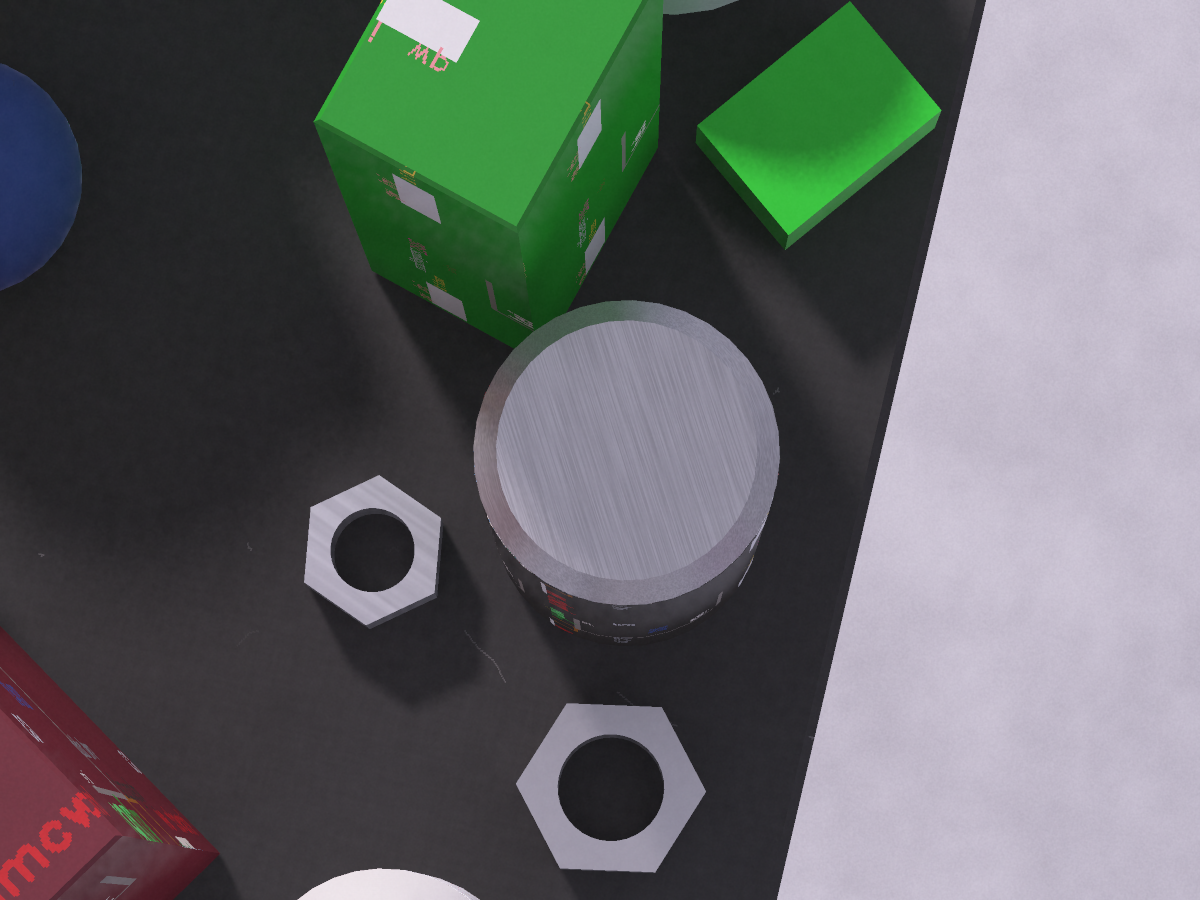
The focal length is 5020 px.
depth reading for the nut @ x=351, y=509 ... 98.4 cm
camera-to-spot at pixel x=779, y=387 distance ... 99.9 cm
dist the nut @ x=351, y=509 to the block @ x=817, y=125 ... 11.8 cm
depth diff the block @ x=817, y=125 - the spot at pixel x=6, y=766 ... 18.3 cm
